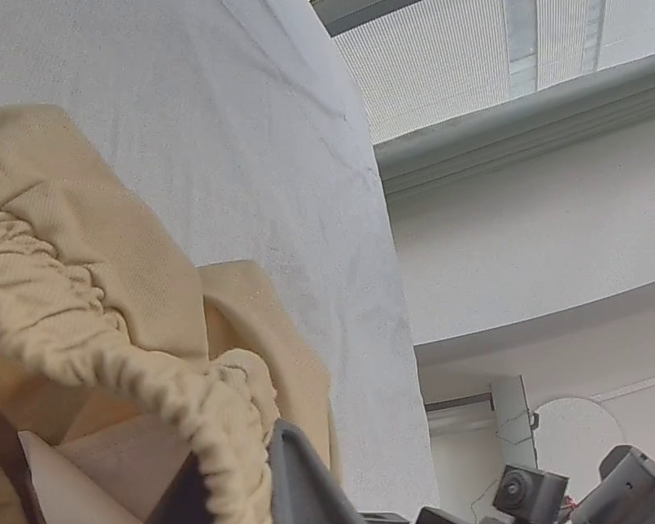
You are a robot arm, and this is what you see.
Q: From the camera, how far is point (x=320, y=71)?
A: Point (x=320, y=71) sits about 92.8 cm away.
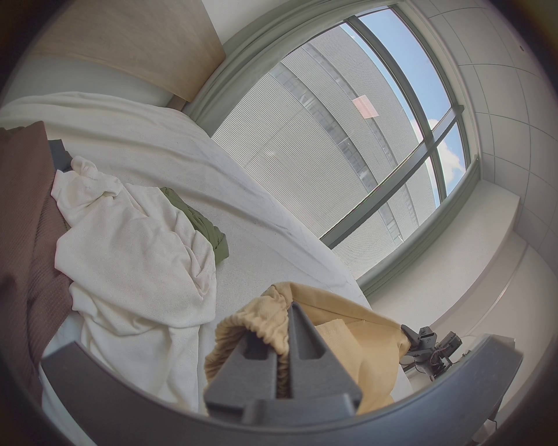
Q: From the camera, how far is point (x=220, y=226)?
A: Point (x=220, y=226) sits about 32.5 cm away.
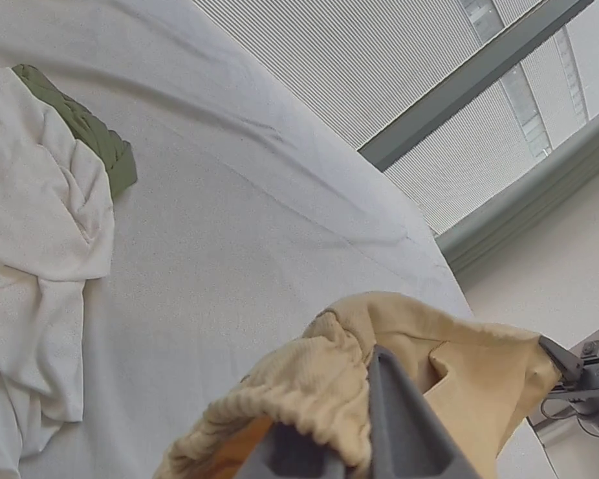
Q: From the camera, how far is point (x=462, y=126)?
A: Point (x=462, y=126) sits about 138.8 cm away.
